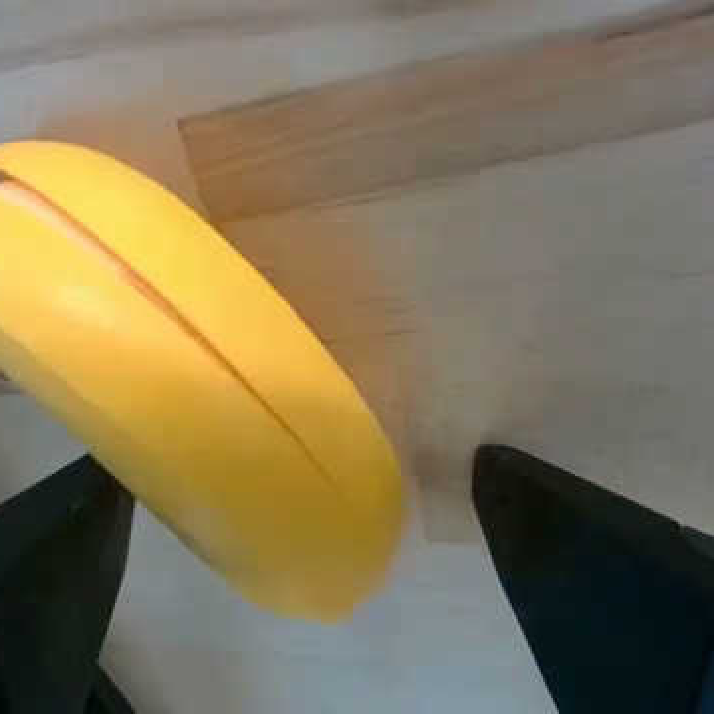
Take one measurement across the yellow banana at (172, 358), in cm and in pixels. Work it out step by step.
True span ≈ 3.0 cm
Opposite edges: (89, 447), (256, 271)
Apparent span = sqrt((256 - 89)^2 + (447 - 271)^2) = 243 px
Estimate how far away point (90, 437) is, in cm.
8.0
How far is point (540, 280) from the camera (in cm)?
8.8
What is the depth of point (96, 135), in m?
0.091
